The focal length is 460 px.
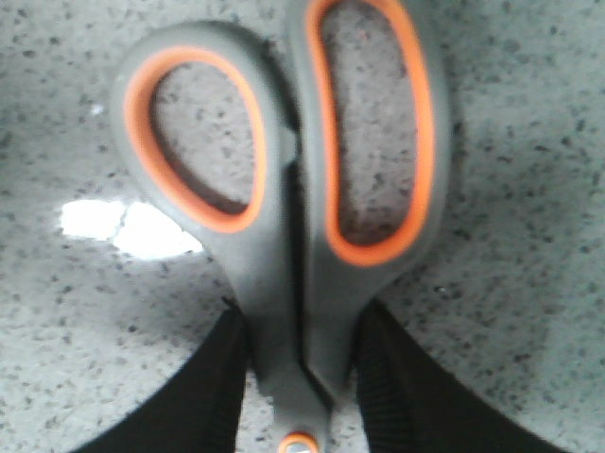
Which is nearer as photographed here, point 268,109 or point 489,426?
point 489,426

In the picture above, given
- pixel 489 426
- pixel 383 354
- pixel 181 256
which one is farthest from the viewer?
pixel 181 256

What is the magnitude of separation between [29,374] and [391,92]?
12.5 cm

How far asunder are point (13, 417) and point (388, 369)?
0.111m

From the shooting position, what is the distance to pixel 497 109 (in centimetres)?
11.3

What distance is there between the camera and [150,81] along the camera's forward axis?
0.357 ft

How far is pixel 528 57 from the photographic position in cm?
11.1

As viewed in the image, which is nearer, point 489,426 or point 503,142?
point 489,426

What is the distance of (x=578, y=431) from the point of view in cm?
12.9

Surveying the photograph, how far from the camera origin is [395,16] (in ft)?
0.334

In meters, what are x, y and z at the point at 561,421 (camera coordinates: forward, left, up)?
(0.129, -0.071, -0.056)

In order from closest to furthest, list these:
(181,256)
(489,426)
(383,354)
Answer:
(489,426) < (383,354) < (181,256)

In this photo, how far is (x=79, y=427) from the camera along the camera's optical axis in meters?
0.134

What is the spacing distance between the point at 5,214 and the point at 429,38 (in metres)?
0.116

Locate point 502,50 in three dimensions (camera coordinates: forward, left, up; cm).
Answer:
(11.1, -4.7, 4.0)

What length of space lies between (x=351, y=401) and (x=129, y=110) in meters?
0.095

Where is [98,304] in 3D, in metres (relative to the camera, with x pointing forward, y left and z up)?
(0.127, 0.057, -0.024)

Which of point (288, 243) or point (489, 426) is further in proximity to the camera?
point (288, 243)

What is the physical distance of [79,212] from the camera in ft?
0.403

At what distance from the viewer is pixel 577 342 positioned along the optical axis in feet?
0.408

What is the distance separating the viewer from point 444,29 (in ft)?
0.361

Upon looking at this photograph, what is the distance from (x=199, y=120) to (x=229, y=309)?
0.158 ft

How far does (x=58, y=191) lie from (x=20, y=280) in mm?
28
